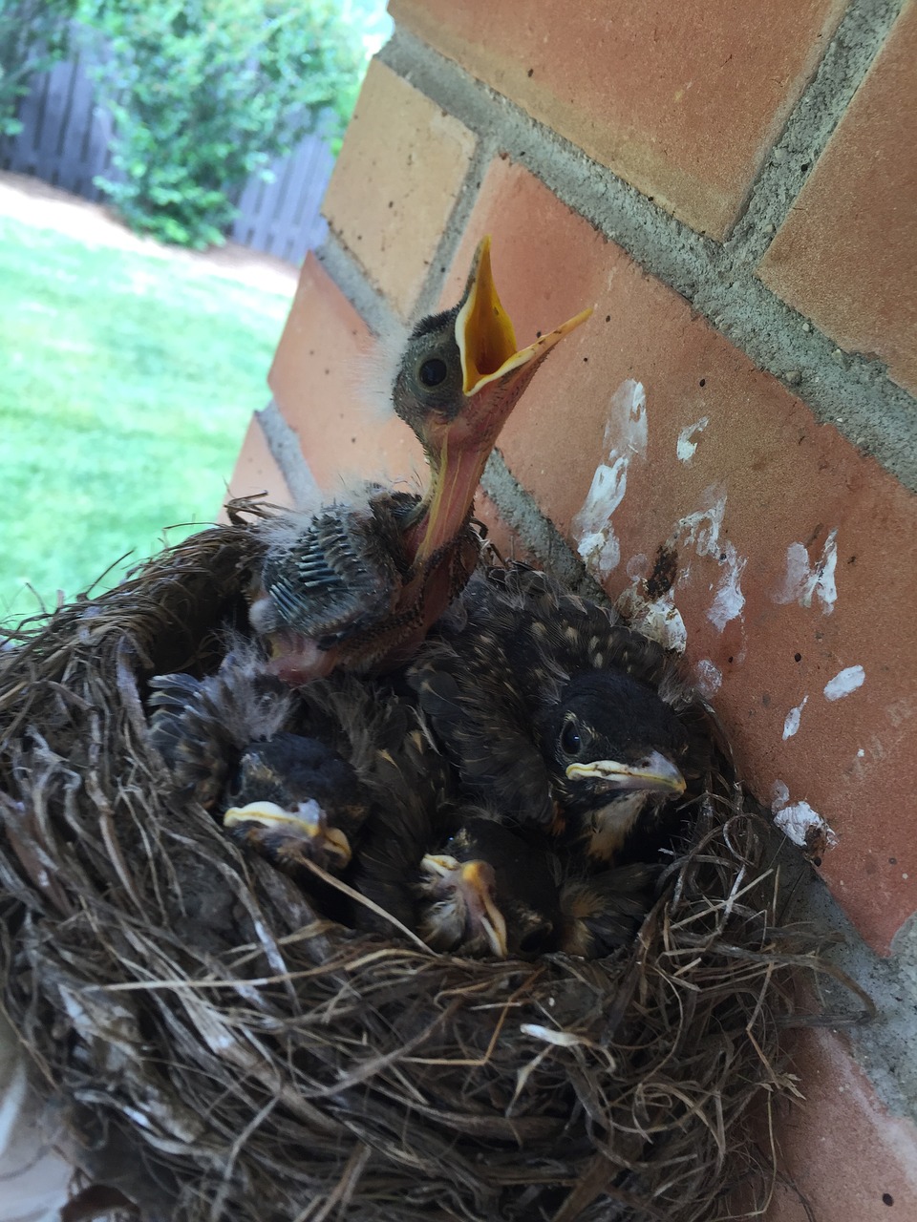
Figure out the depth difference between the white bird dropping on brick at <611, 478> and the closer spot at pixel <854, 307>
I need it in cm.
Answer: 5.9 centimetres
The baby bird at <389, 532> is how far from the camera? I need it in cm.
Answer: 28.9 centimetres
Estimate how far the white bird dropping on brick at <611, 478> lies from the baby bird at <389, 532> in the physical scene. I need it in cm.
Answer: 5.7 centimetres
